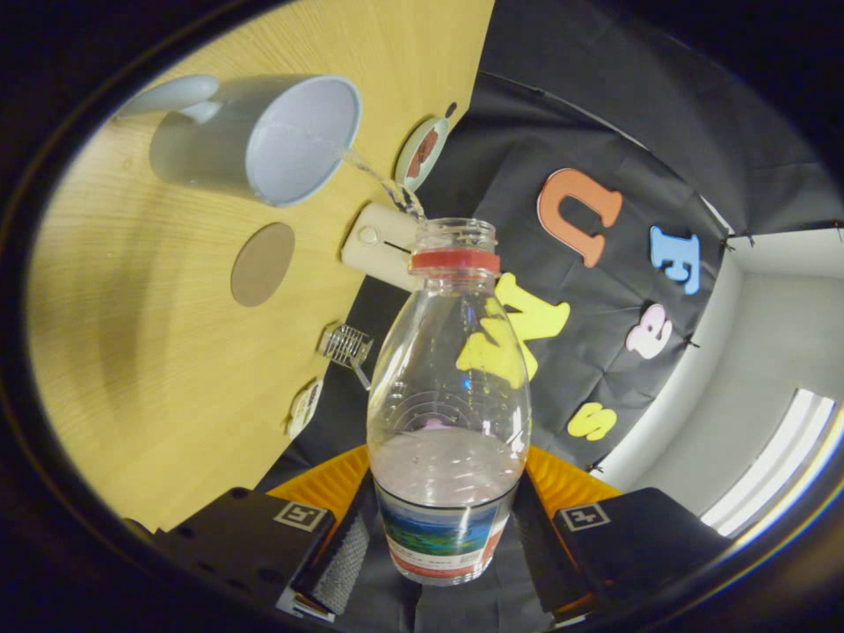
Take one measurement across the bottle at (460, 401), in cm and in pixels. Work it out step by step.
Physical size ≈ 5.7 cm
Endpoints: (368, 401), (529, 401)
Size in the image = 529 − 368 = 161 px
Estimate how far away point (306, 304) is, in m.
0.45
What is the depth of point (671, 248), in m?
0.85
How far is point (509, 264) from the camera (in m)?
0.82
